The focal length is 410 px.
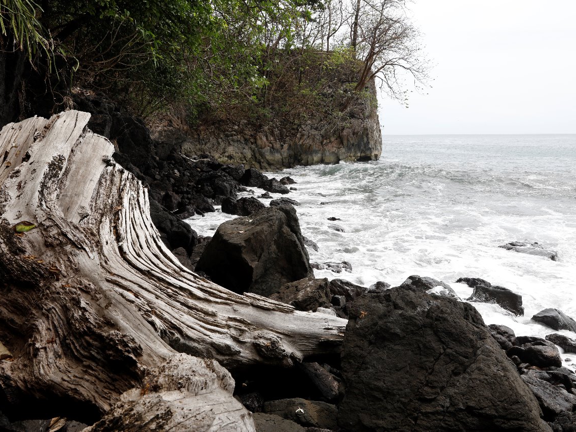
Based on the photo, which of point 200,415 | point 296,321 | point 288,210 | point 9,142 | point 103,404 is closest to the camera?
point 200,415

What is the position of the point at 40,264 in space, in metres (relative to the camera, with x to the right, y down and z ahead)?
(-1.49, 0.29, 2.45)

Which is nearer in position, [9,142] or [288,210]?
[9,142]

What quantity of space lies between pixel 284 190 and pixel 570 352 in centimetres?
940

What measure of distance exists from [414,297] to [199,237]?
453cm

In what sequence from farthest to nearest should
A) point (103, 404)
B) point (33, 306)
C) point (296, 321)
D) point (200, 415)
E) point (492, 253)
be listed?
point (492, 253) > point (296, 321) > point (33, 306) > point (103, 404) > point (200, 415)

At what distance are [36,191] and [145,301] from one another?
1.41 meters

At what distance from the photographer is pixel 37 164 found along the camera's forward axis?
11.2ft

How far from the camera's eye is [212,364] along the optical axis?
185 cm

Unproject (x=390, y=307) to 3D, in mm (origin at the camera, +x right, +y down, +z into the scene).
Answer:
(665, 594, 2681)

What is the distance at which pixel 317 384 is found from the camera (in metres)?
2.75

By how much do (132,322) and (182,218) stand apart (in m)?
6.56

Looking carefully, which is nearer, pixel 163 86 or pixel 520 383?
pixel 520 383

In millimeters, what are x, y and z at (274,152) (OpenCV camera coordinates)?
(-640, -3053, 19835)

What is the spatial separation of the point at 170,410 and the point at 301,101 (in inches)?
822

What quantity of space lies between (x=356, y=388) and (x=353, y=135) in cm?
2093

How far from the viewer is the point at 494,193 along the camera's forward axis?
13.7 meters

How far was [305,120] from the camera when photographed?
2099 centimetres

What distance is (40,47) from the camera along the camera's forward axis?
620 centimetres

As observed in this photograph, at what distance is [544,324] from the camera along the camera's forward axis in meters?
4.67

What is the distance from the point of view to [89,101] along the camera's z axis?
7.80 m

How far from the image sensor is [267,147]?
19688 millimetres

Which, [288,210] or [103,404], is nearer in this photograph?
[103,404]
